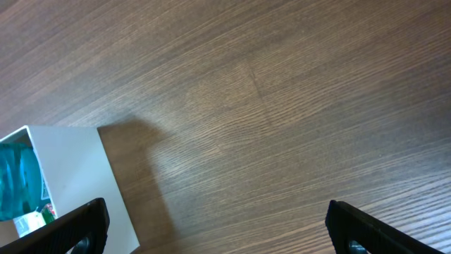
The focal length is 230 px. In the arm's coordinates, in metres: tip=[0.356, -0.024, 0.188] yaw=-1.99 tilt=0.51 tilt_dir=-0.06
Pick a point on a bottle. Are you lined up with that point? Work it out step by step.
Bottle: at (21, 177)
Where the gripper would land: (255, 161)
Gap right in the image ≈ -0.228 m
Gap up in the image ≈ -0.011 m
Image right, in the arm's axes = (cos(yaw), sin(yaw)) = (cos(-1.99), sin(-1.99)) = (-0.407, -0.913)
Image up, in the arm's axes = (-sin(yaw), cos(yaw)) = (0.913, -0.407)
Move = gap right * image right + gap up * image up = -0.228 * (-0.407, -0.913) + (-0.011) * (0.913, -0.407) = (0.083, 0.213) m
New position = tip + move = (0.356, -0.024) + (0.083, 0.213) = (0.439, 0.189) m
Distance to move = sqrt(0.083^2 + 0.213^2) = 0.229 m
Lined up (within 0.02 m)? 0.229 >= 0.02, so no
